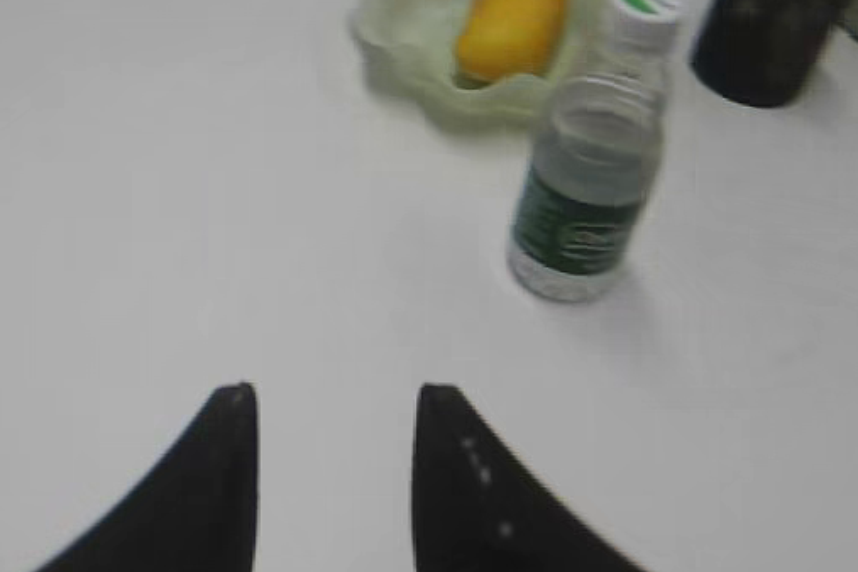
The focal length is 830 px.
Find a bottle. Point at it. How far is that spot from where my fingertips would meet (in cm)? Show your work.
Where the fingertips would meet: at (335, 467), depth ≈ 12.0 cm
Bottle: at (596, 154), depth ≈ 37.8 cm
Forward = object depth − fingertip depth = 37.8 − 12.0 = 25.8 cm
Right of the fingertips ≈ 12.4 cm
Down from the fingertips ≈ -6.5 cm
Straight-line distance = √(forward² + right² + down²) = √(25.8² + 12.4² + (-6.5)²) = 29.4 cm
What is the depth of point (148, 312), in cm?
43.3
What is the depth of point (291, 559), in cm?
35.0
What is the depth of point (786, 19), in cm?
53.3
